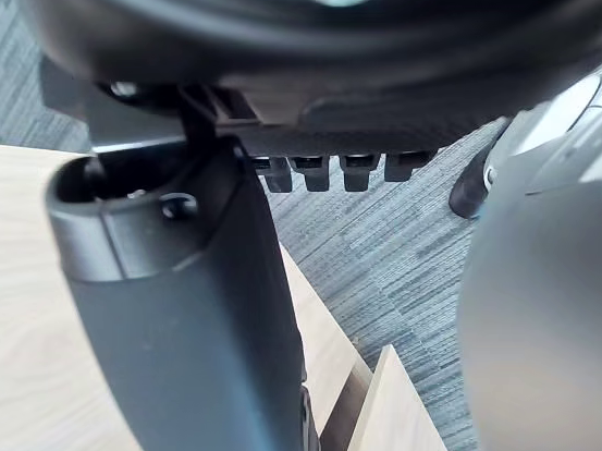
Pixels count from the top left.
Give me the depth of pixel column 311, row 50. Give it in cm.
around 4.5 centimeters
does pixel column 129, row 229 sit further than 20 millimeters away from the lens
yes
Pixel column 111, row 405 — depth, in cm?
around 25.0 centimeters
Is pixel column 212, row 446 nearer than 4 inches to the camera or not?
yes
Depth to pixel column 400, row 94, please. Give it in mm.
around 51 millimeters
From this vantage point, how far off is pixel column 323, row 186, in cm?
around 14.0 centimeters
